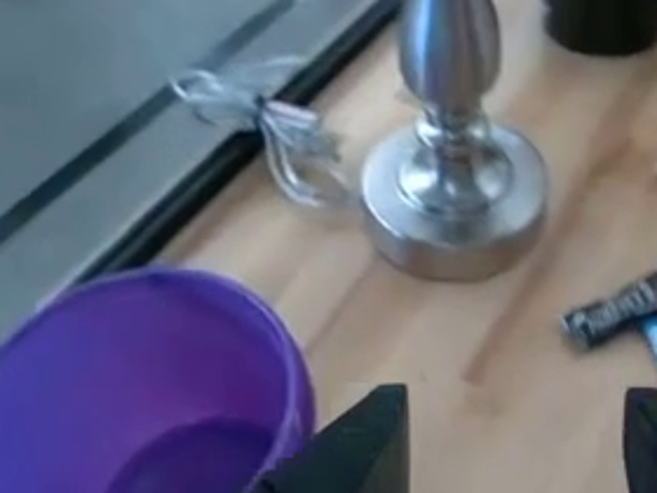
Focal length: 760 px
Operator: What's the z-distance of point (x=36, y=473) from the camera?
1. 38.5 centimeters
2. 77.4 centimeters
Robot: 1. 38.5 centimeters
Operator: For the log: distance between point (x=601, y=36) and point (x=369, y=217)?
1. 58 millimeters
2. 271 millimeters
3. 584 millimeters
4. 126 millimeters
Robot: 2. 271 millimeters
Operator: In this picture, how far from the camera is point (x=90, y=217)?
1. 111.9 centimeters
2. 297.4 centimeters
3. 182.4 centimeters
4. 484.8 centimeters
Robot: 3. 182.4 centimeters
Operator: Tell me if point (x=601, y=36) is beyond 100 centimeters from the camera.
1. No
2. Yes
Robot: 1. No
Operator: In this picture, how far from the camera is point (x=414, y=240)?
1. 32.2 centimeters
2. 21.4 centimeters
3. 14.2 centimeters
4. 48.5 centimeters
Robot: 4. 48.5 centimeters
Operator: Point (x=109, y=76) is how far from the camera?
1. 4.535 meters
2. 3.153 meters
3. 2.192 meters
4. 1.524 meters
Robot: 3. 2.192 meters
